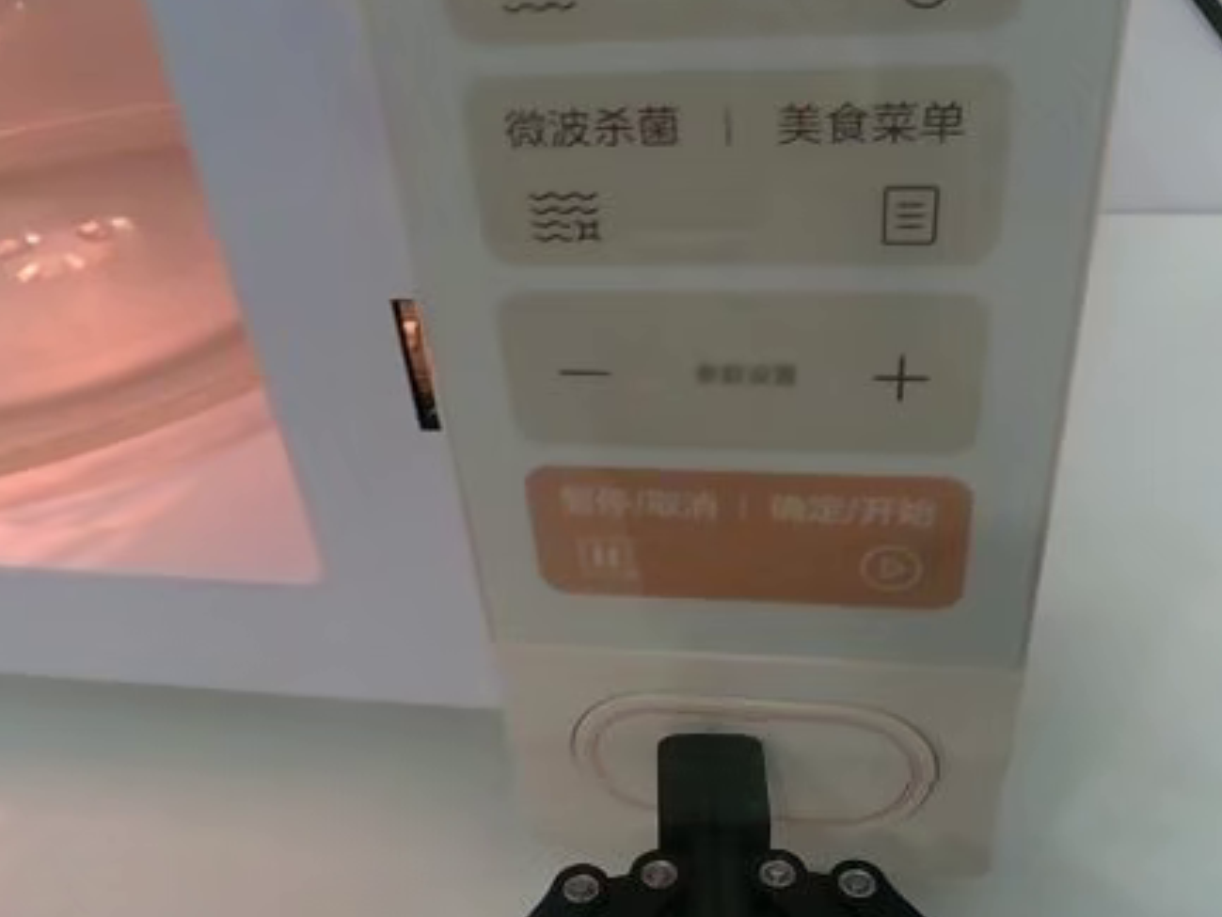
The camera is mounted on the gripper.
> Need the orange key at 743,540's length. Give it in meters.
0.060 meters
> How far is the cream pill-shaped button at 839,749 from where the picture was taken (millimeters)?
172 millimeters
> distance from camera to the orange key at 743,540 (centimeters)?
15.2 centimeters
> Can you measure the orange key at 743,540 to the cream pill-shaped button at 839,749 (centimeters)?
4.4 centimeters
